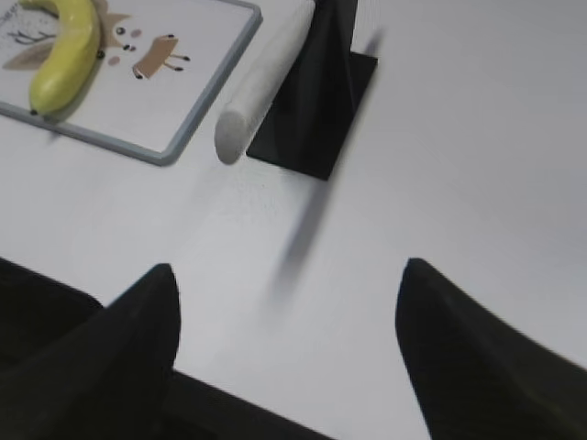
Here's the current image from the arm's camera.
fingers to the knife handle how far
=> 15.7 centimeters
